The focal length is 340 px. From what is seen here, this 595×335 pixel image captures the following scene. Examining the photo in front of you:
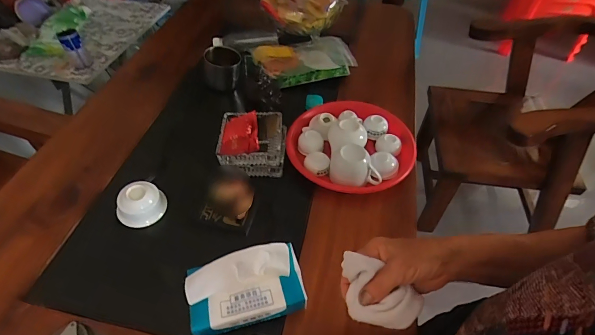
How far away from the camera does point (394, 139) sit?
2.308 feet

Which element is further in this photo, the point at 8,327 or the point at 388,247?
the point at 8,327

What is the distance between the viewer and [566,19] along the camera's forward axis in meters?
1.18

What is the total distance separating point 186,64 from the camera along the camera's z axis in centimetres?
90.3

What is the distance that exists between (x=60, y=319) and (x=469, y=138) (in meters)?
1.39

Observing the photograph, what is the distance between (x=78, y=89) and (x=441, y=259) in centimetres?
199.1

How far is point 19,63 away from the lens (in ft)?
4.07

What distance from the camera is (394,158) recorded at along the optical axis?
2.206 ft

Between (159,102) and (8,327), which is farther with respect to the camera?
(159,102)

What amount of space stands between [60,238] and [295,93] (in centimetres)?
57.3

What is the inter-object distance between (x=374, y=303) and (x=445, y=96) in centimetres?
119.1

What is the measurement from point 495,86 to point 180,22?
2335 mm

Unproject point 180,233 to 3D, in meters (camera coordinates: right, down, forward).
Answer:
(-0.214, 0.121, 0.630)

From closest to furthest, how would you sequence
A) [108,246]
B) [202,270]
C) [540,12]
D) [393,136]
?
[202,270], [108,246], [393,136], [540,12]

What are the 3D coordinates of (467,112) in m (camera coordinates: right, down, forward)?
(0.658, -0.214, 1.330)

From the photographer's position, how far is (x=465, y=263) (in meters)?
0.35

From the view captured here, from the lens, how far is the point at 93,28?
135.6 centimetres

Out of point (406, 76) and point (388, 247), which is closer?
point (388, 247)

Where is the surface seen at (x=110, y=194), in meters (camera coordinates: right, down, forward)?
(-0.350, 0.051, 0.643)

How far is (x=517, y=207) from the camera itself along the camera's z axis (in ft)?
4.38

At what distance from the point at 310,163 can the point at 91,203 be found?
41.2cm

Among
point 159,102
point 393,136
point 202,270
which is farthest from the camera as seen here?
point 159,102

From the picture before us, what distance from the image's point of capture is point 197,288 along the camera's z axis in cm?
46.4
